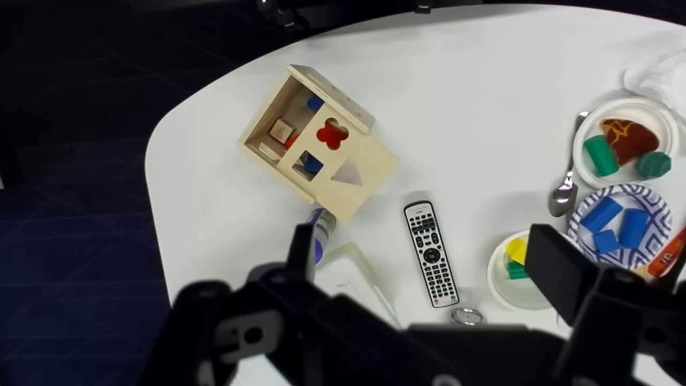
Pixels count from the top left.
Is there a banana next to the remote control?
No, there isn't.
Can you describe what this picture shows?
A white table seen from above holds a wooden shape-sorting box, a remote control, a spoon and several dishes with colorful blocks and other items, with dark gripper parts along the bottom edge.
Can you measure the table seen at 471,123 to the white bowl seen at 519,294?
roughly 330 mm
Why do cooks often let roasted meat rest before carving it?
Resting helps the meat keep more of its juices when it is cut.
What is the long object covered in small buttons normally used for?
It is a remote control, normally used to operate a device such as a television from a distance.
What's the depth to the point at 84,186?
roughly 1658 mm
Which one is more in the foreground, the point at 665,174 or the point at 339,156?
the point at 339,156
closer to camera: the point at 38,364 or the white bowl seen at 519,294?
the white bowl seen at 519,294
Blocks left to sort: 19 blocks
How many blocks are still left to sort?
There are 19 blocks left to sort.
